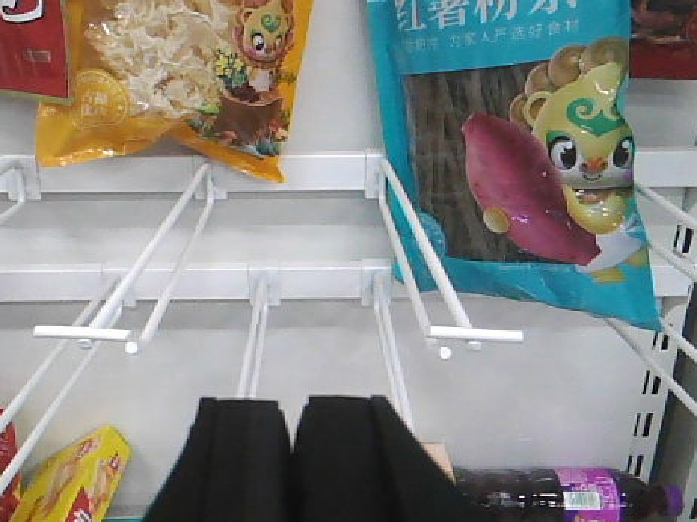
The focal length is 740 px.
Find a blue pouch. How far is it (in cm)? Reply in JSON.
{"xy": [498, 18], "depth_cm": 46.9}
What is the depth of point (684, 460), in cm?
74.7
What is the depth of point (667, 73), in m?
0.536
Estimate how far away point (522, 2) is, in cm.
45.9
